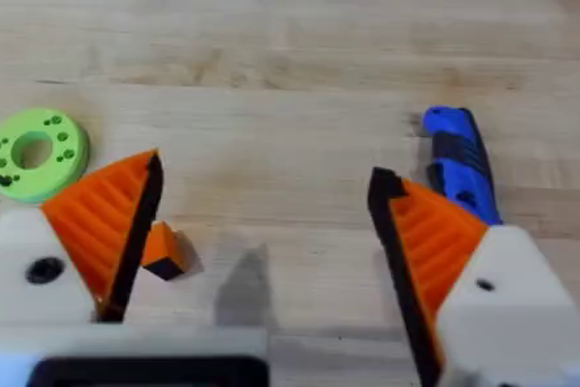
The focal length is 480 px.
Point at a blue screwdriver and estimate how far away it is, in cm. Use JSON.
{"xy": [461, 158], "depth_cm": 40.3}
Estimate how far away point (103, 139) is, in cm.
45.6
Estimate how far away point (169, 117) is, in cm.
46.4
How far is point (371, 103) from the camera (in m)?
0.465
